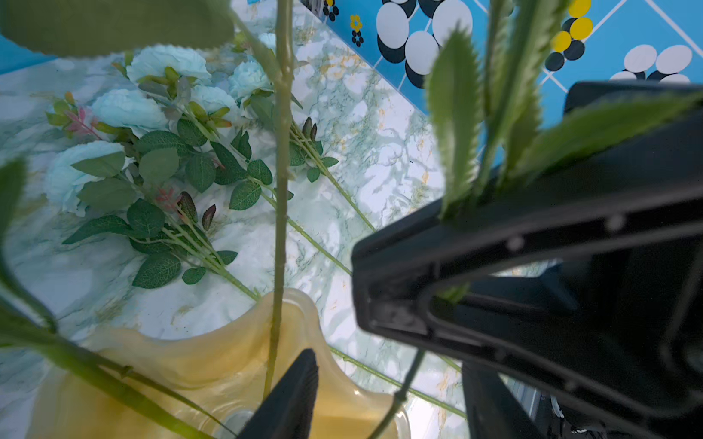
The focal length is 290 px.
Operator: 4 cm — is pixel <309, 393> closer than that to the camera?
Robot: No
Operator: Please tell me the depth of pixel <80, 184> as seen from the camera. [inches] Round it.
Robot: 12 in
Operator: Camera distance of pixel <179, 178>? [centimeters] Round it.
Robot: 38 cm
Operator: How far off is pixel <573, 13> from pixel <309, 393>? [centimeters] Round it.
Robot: 56 cm
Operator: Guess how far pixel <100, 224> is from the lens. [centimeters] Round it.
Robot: 32 cm
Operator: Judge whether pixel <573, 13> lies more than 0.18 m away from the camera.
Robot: Yes
